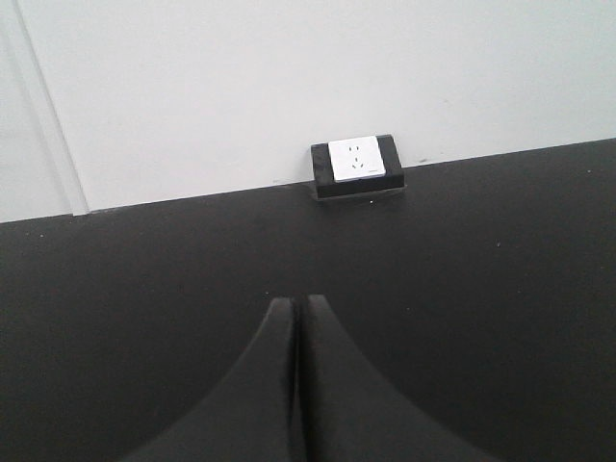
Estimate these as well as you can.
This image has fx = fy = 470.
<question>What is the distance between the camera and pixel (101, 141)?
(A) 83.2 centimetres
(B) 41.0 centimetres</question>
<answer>(A)</answer>
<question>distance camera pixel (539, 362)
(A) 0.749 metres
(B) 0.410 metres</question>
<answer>(B)</answer>
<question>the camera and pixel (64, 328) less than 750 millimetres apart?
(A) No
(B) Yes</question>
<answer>(B)</answer>
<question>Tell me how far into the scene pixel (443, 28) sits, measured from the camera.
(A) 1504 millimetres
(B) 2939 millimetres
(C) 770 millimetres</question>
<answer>(C)</answer>
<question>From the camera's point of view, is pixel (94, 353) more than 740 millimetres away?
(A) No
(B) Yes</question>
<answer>(A)</answer>
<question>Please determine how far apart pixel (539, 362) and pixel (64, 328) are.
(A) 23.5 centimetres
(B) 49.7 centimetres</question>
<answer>(B)</answer>
